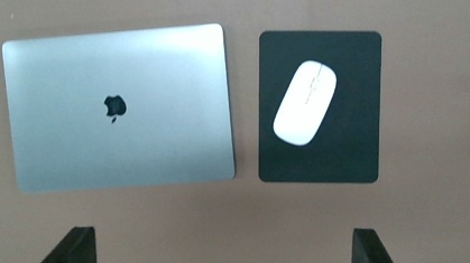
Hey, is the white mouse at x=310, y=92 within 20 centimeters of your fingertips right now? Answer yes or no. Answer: no
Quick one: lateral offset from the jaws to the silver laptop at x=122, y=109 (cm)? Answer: 16.4 centimeters to the left, approximately.
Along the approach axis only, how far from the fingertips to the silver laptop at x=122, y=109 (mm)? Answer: 417 millimeters ahead.
